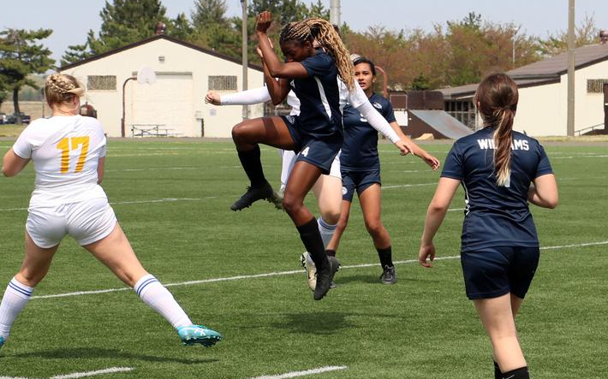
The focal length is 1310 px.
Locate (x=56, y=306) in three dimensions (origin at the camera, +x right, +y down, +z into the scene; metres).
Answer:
(-2.02, 0.96, 10.69)

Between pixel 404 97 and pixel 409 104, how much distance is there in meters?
2.13

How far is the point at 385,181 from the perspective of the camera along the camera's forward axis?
2871 cm

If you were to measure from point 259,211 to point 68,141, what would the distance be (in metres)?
12.6

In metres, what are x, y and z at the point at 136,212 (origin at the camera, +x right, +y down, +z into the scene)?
(-2.64, 0.36, 20.62)

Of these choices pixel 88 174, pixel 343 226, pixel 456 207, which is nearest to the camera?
pixel 88 174

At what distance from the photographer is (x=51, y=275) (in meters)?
12.7

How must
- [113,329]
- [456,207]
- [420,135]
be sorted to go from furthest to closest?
[420,135] > [456,207] > [113,329]

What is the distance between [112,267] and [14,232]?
936 cm

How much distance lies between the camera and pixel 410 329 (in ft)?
31.2

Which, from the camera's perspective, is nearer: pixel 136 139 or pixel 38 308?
pixel 38 308

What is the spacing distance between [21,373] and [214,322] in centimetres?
228

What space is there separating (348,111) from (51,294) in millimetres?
3279

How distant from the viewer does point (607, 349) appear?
8.65 metres

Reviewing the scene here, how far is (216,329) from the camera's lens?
9617 millimetres

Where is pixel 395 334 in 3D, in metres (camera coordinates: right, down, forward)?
(0.65, 1.04, 9.34)

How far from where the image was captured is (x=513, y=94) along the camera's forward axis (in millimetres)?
6391

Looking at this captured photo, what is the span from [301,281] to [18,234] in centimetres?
583

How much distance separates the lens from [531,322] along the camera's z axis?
973 cm

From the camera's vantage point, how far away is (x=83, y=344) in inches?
352

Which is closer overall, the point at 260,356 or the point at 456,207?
the point at 260,356

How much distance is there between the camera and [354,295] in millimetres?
11423
